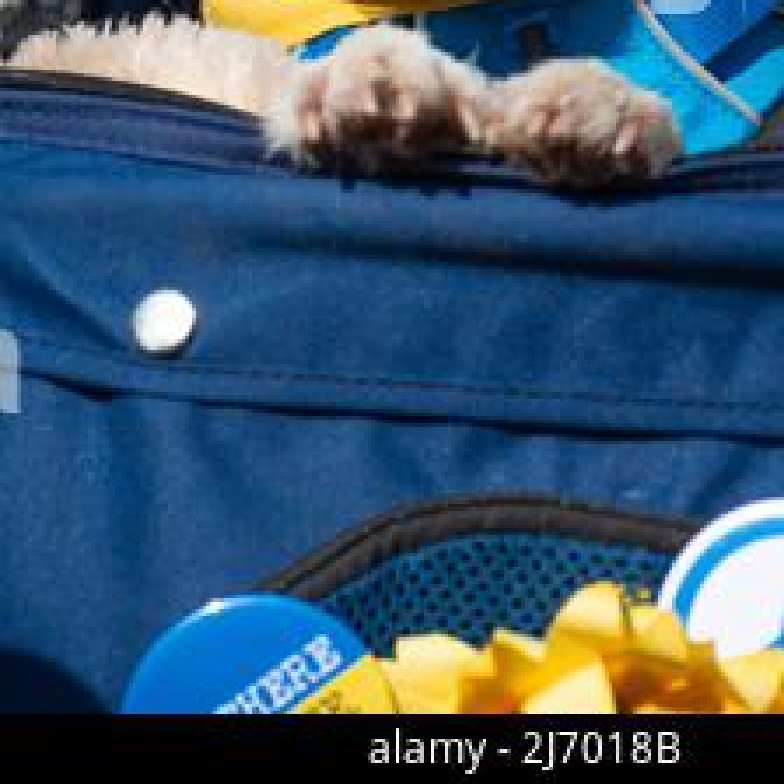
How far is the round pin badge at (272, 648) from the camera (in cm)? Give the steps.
Opposite edges: (122, 699), (391, 699)
Actual size ≈ 5.2 cm
Size in pixels = 391 - 122 = 269 px
Focal length ≈ 9140 px
Distance from the camera = focal length × actual size / size in pixels = 9140 × 5.2 / 269 = 176.7 cm
